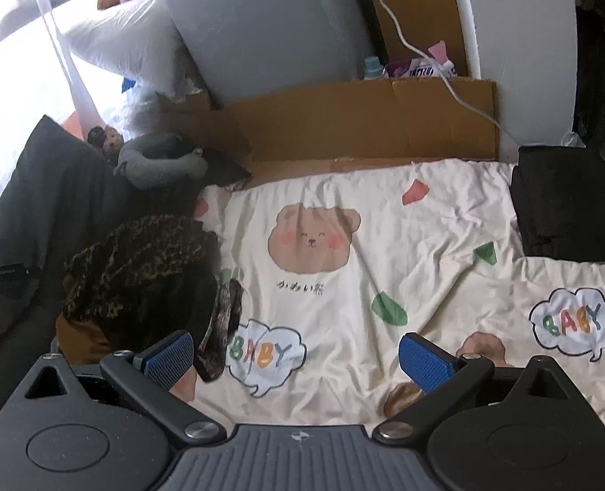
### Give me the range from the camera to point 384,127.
76.3 cm.

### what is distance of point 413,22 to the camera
75.2 cm.

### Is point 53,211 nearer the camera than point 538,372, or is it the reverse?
Point 538,372.

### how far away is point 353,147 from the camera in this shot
85.7 cm.

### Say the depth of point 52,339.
62.6 cm.

